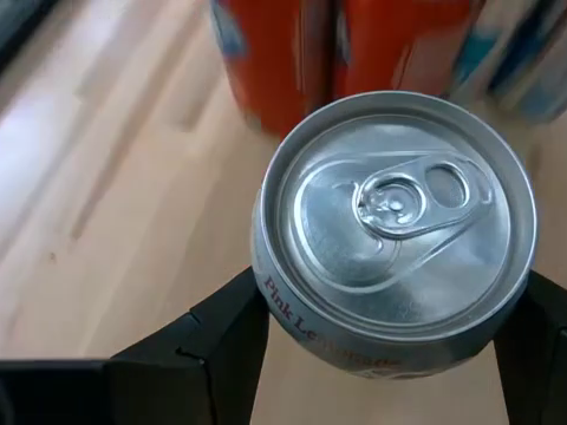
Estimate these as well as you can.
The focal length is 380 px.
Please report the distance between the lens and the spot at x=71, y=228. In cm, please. 29.9
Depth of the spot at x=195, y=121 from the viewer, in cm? 33.2
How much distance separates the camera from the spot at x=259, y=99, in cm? 22.9
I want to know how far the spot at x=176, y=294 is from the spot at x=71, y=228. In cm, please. 9.8
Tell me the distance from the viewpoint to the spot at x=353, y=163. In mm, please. 81
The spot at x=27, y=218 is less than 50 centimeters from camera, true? yes
